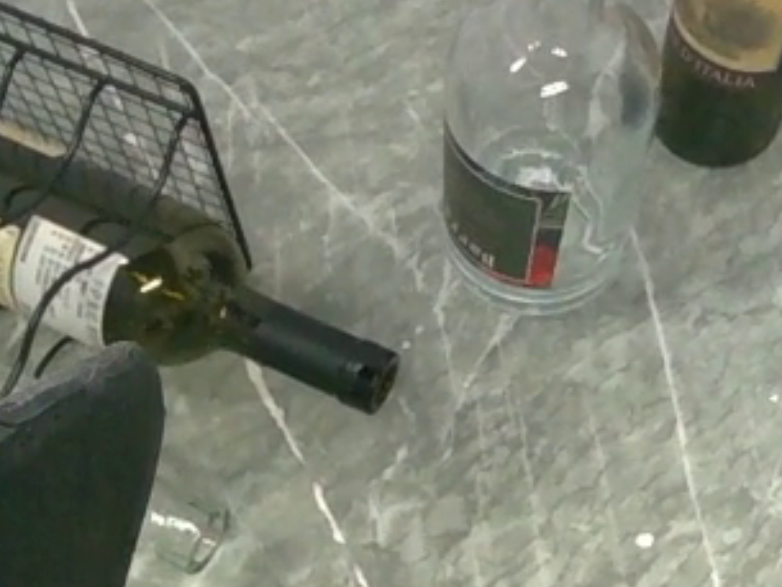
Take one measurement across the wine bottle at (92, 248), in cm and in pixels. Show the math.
Actual size ≈ 7.2 cm
Opposite edges: (54, 331), (125, 180)
Apparent size = √((125 − 54)² + (331 − 180)²) = 167 px
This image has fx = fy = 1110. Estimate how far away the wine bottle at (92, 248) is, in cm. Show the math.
Distance = focal length × actual size / apparent size = 1110 × 7.2 / 167 = 47.9 cm
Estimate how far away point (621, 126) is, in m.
0.461
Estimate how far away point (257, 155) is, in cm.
59.4
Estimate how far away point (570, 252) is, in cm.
50.2
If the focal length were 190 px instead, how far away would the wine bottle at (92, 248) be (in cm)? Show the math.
Distance = focal length × actual size / apparent size = 190 × 7.2 / 167 = 8.2 cm
